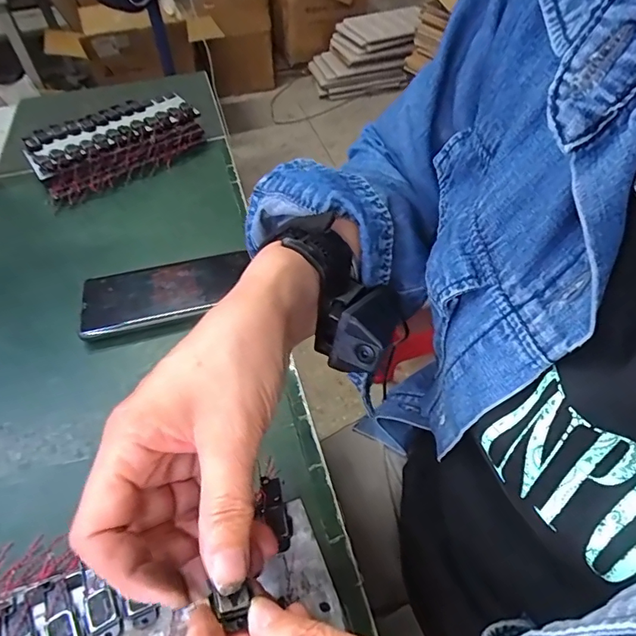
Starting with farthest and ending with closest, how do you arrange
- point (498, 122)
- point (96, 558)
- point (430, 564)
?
point (430, 564)
point (498, 122)
point (96, 558)

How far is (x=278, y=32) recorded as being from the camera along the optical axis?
7.550 feet

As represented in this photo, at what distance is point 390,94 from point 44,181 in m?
2.042

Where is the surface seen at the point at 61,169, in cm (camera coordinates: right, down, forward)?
(-29.9, -17.3, 54.2)

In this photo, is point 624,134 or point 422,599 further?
point 422,599

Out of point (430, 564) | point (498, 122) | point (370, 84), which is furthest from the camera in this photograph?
point (370, 84)

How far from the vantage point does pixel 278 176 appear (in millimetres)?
306

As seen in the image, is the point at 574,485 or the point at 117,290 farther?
the point at 117,290

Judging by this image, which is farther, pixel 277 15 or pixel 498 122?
pixel 277 15

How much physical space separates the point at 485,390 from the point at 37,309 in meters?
0.421

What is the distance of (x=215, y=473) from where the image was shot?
0.187m

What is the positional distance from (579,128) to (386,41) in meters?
2.403

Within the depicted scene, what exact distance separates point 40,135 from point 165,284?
0.305 m

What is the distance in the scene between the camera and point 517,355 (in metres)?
0.198

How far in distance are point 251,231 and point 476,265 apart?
0.158 meters

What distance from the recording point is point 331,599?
224 mm

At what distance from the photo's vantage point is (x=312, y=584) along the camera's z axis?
22.9cm

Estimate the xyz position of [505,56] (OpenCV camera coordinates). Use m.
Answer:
(0.088, -0.123, 0.219)

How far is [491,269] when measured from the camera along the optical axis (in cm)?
20.5

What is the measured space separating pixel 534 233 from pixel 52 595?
0.914 feet

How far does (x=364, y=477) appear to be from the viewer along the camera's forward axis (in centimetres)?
45.4

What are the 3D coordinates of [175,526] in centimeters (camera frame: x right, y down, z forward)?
(-6.4, 9.4, 21.0)

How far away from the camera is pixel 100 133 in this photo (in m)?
0.577
